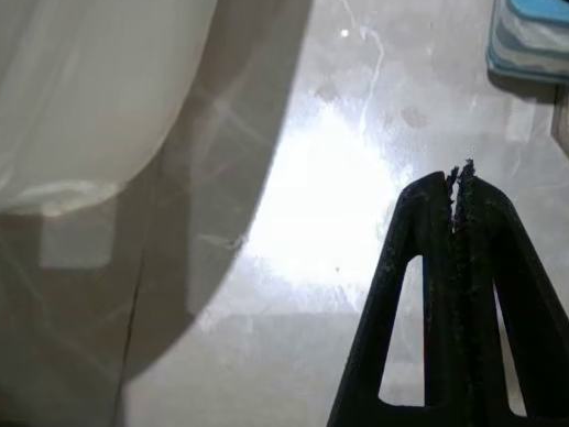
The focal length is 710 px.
Question: Tell me how far into the scene the point at (548, 210) sits, measured from the camera.
Answer: around 585 mm

Question: depth of the point at (290, 297)
Answer: around 618 mm

Question: Camera distance of the point at (69, 142)?
Answer: around 533 mm

Question: Let me know whether the point at (267, 33) is farther from the camera than 300 mm.
Answer: yes

Question: How far into the scene is the point at (104, 65), counting from the camera?
Answer: around 520 mm

